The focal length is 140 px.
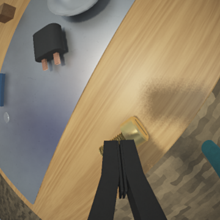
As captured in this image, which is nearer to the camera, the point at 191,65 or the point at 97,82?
the point at 191,65

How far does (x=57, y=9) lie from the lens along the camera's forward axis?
5.94 inches

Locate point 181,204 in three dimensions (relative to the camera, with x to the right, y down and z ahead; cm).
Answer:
(51.6, 66.9, 75.3)

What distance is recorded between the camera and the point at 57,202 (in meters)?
0.22

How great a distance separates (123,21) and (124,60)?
0.05 meters

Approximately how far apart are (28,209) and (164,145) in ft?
6.97

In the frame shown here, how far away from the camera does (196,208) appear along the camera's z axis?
28.34 inches

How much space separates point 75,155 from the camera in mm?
190

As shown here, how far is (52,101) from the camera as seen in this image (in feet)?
0.61

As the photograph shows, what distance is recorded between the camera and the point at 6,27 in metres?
0.21

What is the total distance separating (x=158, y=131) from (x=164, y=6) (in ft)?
0.49

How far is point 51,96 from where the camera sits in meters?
0.19

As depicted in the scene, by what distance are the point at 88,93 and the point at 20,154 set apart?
198 millimetres

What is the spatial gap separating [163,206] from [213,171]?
1.390 ft

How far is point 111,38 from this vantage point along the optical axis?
0.15 meters

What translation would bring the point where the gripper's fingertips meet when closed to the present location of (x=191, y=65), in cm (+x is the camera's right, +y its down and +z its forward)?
(8.2, -7.7, 2.4)

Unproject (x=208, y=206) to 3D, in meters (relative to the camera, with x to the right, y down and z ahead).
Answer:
(0.735, 0.702, 0.688)

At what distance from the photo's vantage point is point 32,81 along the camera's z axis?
196 mm

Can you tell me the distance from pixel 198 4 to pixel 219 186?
1057 mm

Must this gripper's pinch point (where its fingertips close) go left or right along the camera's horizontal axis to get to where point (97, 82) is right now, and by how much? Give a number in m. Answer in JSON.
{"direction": "left", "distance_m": 0.022}

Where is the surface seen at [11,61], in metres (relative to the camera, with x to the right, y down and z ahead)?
(-0.185, -0.092, 0.210)
